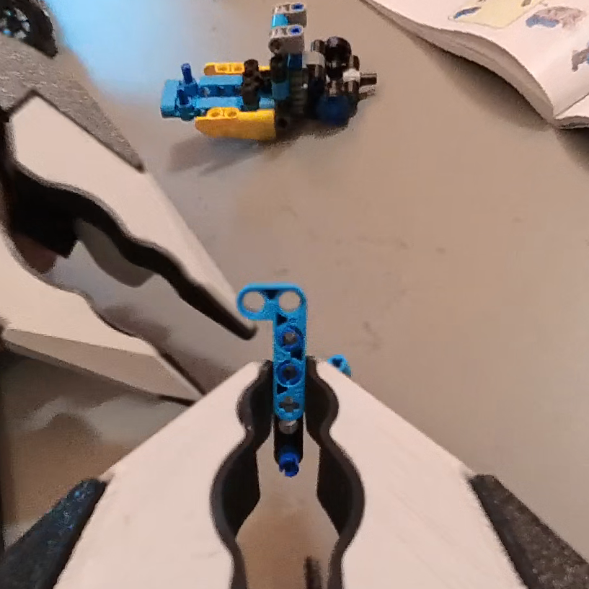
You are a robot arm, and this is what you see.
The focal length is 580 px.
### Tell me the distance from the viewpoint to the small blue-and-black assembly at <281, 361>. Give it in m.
around 0.131 meters

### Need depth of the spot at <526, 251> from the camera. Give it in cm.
around 22.0 centimeters

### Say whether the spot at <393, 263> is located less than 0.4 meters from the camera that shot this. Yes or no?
yes

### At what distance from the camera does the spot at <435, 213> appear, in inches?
around 9.7 inches

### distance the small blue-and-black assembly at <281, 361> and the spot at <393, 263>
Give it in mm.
around 118 millimeters

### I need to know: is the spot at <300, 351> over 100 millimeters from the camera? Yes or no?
yes

